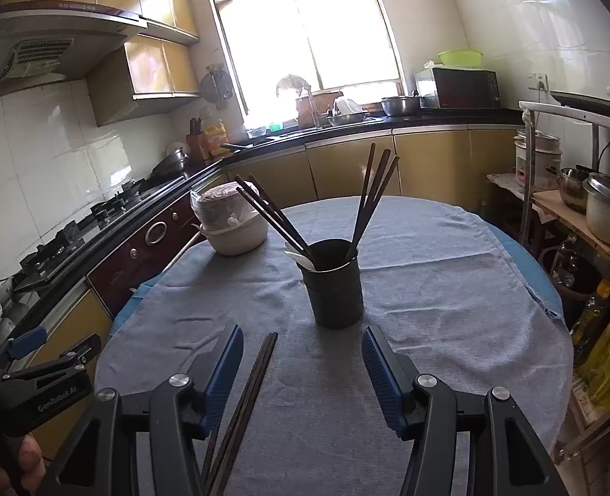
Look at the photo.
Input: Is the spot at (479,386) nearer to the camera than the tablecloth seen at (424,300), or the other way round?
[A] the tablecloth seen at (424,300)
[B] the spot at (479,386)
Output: B
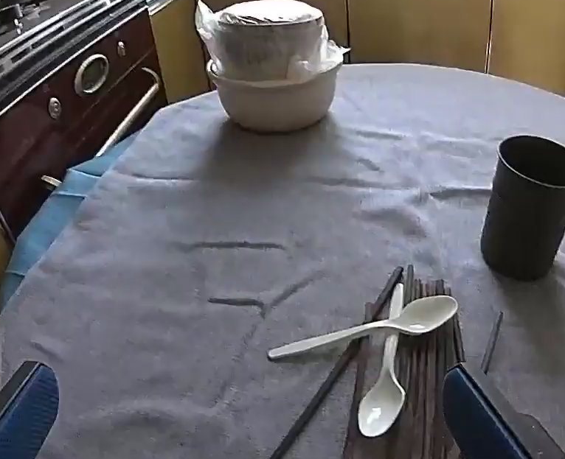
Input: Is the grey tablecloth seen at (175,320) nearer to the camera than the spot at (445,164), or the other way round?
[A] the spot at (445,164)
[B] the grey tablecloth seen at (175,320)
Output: B
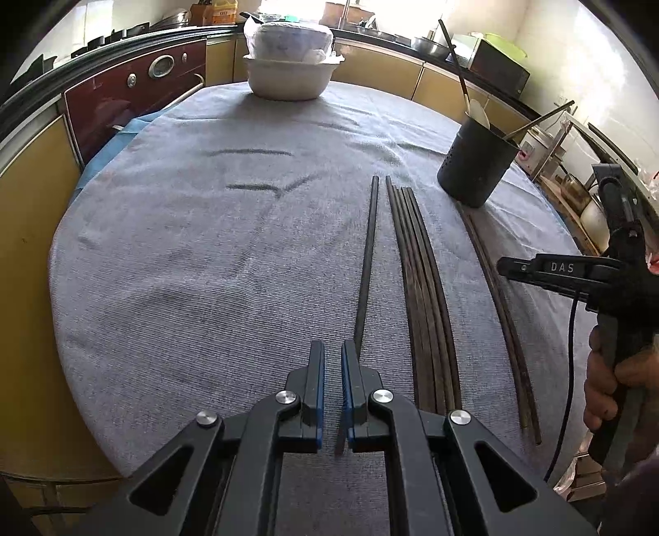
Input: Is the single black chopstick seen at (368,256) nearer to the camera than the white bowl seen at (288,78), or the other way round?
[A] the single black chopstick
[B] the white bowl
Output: A
